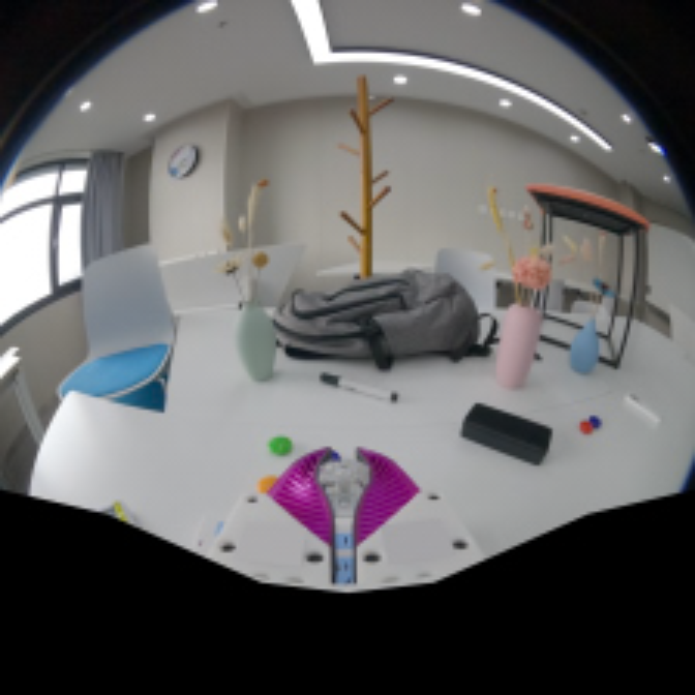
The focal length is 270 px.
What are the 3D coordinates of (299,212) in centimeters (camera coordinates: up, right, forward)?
(129.0, -46.7, 236.4)

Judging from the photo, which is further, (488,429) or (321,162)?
(321,162)

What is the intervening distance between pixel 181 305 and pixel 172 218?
142.8 cm

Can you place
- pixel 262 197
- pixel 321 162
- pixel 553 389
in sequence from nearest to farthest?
1. pixel 553 389
2. pixel 321 162
3. pixel 262 197

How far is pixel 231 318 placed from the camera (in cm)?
91.7

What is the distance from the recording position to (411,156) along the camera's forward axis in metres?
2.116

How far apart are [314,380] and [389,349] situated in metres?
0.158

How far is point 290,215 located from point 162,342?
6.554ft

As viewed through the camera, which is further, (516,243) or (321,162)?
(516,243)

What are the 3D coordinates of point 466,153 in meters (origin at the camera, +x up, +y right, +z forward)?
(1.972, 1.216, 2.033)

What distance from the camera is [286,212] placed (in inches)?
93.08

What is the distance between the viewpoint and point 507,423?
0.307 m

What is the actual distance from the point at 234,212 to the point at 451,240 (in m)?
2.155

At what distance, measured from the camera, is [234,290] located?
1395 mm

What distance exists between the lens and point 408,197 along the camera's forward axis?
229.4 centimetres

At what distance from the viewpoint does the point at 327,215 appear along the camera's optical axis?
237.3cm

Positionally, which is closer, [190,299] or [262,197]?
[190,299]

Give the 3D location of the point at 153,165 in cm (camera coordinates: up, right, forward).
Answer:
(192.4, -207.2, 176.2)

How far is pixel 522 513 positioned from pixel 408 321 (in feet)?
1.317

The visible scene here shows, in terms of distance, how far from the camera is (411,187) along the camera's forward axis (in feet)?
7.383

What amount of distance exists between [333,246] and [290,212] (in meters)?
0.555

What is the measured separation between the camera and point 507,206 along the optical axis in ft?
7.297

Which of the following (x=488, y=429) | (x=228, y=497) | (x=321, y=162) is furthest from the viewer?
(x=321, y=162)
